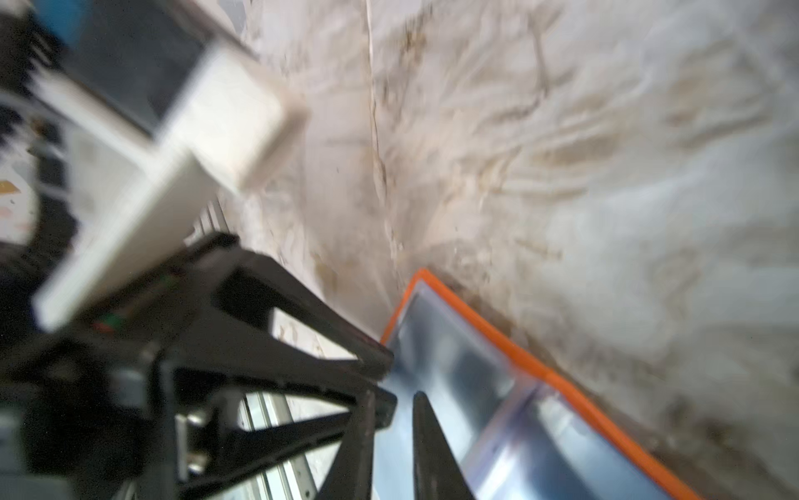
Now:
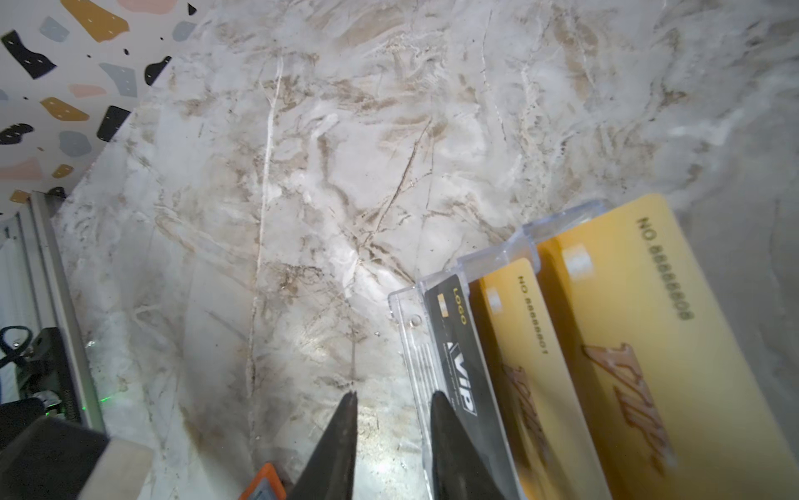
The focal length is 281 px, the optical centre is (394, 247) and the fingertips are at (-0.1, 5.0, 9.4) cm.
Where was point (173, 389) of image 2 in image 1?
[302, 238]
